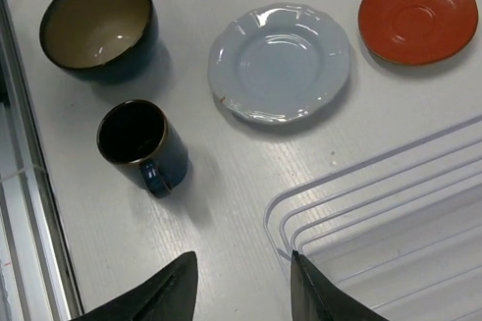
[request] If the robot was trying to centre the rack located at <437, 231>, did its aim overshoot to the left?
[reply] yes
[request] To tow the mug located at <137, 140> toward the nearer side edge of the picture, do you pull it right?
[reply] no
[request] If the image were rotated by four quarter turns, would the mug sit on the left or right?
[reply] left
